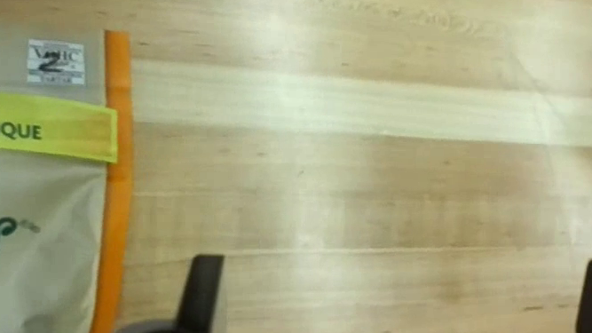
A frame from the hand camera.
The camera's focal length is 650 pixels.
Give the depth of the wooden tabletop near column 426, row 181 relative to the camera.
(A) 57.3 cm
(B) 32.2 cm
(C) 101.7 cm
(B)
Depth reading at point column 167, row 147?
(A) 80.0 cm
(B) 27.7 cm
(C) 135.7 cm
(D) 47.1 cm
(B)
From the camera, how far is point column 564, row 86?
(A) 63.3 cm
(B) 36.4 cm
(B)
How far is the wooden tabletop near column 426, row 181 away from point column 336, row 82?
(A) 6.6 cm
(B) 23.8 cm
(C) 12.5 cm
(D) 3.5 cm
(A)
